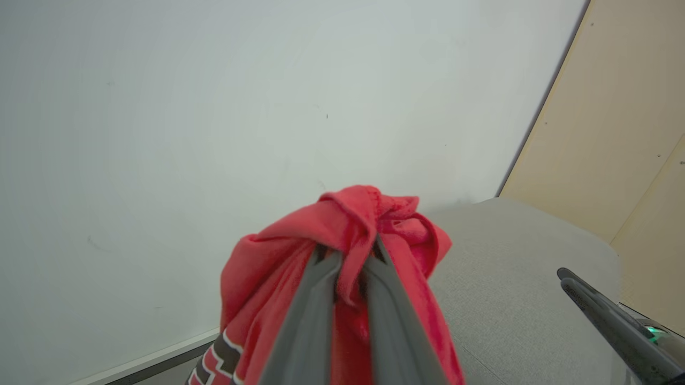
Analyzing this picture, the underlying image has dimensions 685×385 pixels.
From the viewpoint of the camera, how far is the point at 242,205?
0.528m

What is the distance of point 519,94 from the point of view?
117.7cm

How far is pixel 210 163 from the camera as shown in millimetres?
453

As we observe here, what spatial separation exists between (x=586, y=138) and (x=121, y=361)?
1668 mm

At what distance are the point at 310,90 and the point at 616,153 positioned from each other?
47.74 inches

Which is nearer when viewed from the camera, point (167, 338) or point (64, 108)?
point (64, 108)

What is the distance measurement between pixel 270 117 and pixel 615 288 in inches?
39.28

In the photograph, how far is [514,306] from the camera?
0.520 m

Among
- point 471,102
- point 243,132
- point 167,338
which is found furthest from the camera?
point 471,102

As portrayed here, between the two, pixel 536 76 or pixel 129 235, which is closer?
pixel 129 235

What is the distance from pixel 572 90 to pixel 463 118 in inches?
23.82

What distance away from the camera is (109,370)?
0.484 metres

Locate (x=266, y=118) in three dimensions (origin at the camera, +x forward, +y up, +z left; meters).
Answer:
(0.486, 0.158, 0.142)

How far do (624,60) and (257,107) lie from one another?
1.347 meters

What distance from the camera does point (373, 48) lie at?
0.574 meters

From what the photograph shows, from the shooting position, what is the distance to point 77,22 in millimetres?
282

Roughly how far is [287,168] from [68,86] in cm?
34.6

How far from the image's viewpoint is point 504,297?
536 millimetres

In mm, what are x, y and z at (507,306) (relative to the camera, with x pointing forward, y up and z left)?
(519, -210, -333)

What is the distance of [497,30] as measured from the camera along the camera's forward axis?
0.858 m

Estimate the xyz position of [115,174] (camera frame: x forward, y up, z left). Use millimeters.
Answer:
(371, 42, 333)

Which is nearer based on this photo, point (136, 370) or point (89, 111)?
point (89, 111)

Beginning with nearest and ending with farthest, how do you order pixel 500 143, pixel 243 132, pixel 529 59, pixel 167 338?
1. pixel 243 132
2. pixel 167 338
3. pixel 529 59
4. pixel 500 143
